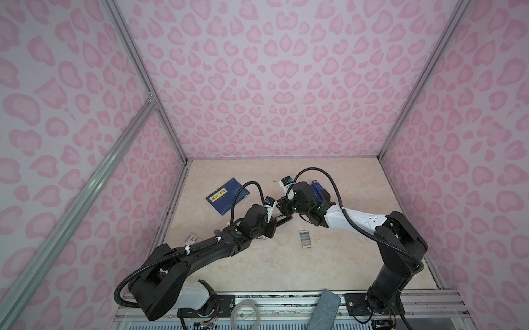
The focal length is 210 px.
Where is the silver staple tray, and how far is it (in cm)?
(305, 237), 91.5 cm
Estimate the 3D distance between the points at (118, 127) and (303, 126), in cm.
81.2
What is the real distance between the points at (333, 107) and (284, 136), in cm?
29.5
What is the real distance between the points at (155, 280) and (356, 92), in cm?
103.7
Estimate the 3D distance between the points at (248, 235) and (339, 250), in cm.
44.9
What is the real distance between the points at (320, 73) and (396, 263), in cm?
78.6
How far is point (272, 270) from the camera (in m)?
0.832
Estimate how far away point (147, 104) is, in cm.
89.3
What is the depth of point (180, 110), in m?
1.019
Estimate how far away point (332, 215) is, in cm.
62.1
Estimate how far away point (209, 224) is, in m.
0.959
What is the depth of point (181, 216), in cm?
99.5
